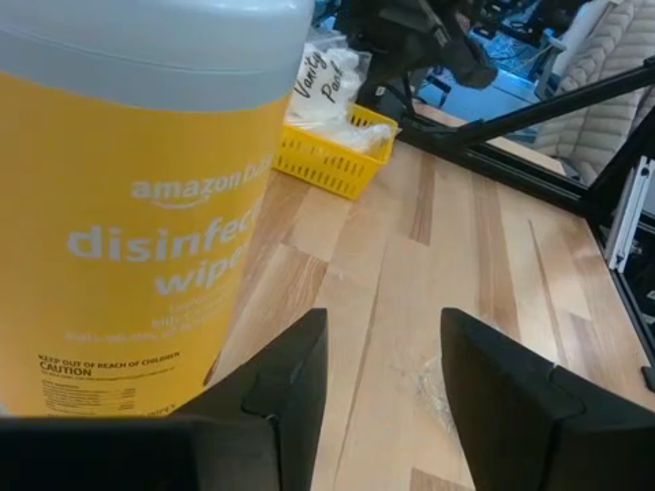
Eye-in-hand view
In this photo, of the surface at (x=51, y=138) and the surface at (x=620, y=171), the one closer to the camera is the surface at (x=51, y=138).
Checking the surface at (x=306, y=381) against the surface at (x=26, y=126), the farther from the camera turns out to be the surface at (x=26, y=126).
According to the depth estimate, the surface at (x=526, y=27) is 181.6 cm from the camera.
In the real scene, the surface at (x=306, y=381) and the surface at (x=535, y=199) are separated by 60.6 cm, point to point.
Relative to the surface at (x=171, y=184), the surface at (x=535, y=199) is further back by 47.5 cm.
